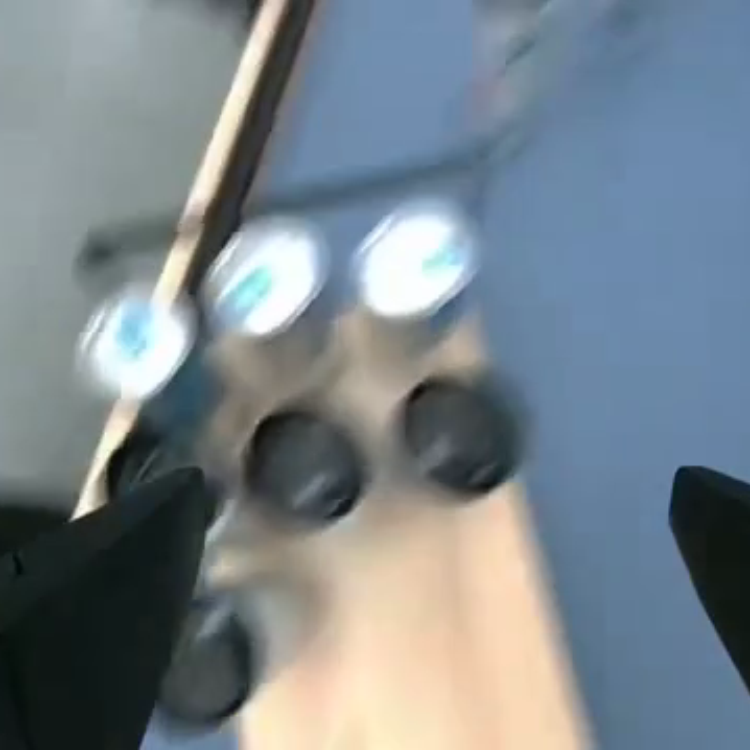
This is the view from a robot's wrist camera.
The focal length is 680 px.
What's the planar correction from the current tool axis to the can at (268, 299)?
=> 6.6 centimetres left; 2.3 centimetres down
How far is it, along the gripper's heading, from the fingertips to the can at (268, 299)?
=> 23.7 centimetres
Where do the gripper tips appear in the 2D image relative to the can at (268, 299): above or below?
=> below
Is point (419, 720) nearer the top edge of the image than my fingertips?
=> no
